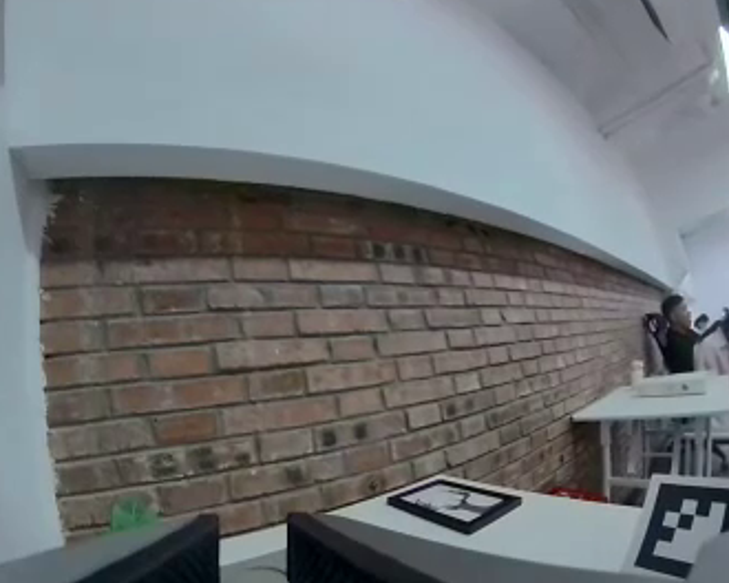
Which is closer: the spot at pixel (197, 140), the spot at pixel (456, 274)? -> the spot at pixel (197, 140)
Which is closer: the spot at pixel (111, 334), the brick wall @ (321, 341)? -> the spot at pixel (111, 334)
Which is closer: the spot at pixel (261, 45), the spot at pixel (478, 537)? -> the spot at pixel (478, 537)
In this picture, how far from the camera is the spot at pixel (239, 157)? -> 55.0cm
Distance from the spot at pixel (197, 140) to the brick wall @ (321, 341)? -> 44.2cm
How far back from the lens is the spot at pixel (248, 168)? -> 58.9cm
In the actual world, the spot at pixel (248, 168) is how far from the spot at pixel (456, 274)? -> 66.3cm
